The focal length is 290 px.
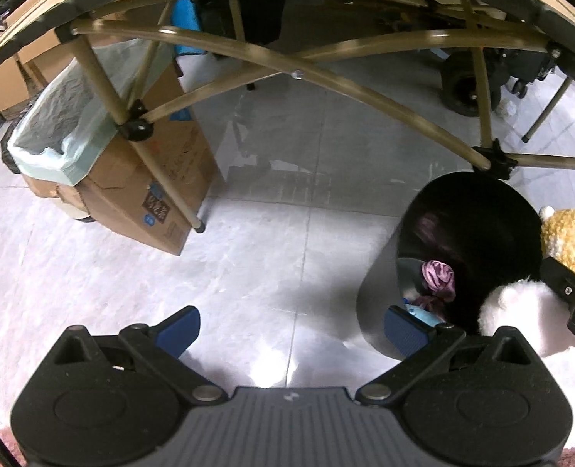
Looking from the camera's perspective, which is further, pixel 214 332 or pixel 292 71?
pixel 214 332

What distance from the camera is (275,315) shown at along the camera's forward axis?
0.499m

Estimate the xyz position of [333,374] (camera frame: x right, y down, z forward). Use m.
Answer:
(0.080, 0.244, 0.453)

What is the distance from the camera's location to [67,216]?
61.5 centimetres

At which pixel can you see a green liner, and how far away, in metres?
(82, 148), 0.249 metres

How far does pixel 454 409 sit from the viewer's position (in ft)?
0.150

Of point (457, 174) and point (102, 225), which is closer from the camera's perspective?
point (457, 174)

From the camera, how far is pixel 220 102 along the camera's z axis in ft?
2.330

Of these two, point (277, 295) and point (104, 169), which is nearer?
point (104, 169)

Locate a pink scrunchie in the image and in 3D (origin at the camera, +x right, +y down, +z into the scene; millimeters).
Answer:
(437,274), at (263, 72, 452)

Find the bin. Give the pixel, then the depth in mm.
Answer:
(487, 226), 323 mm

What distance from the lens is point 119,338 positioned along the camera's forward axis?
0.080 meters

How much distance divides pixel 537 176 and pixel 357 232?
0.587 metres

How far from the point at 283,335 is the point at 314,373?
87 millimetres

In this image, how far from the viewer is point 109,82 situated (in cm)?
22.3

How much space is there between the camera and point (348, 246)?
1.764ft

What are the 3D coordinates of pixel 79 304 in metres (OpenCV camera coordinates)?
(-0.481, 0.161, 0.522)

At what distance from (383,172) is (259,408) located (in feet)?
1.988

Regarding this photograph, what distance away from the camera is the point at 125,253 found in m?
0.562

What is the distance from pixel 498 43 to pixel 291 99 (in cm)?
62.6

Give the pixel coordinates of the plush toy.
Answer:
[572,238]
